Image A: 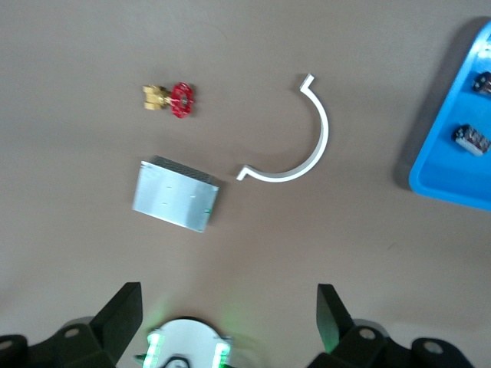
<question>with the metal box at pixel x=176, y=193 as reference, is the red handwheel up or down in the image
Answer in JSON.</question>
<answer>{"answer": "up"}</answer>
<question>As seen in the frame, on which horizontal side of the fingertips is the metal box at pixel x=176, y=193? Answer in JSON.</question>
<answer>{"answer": "left"}</answer>
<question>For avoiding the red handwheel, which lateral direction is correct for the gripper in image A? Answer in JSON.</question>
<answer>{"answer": "right"}</answer>
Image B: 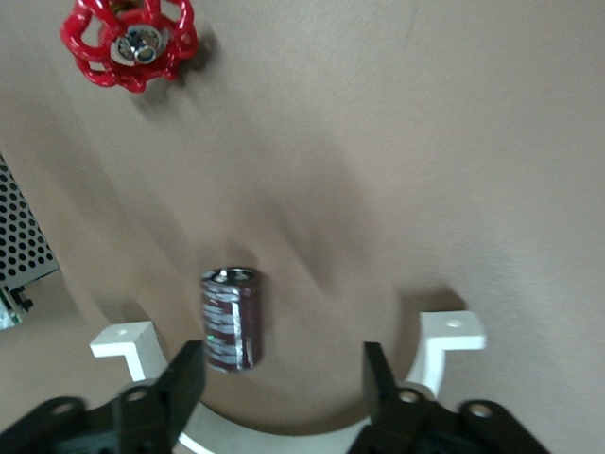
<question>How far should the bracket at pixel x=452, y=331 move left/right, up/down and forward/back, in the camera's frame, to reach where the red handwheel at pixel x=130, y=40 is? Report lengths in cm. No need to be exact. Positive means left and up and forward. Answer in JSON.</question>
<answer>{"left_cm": 13, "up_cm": 12, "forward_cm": -3}</answer>
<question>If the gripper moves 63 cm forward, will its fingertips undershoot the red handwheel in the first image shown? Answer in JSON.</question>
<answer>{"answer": false}</answer>
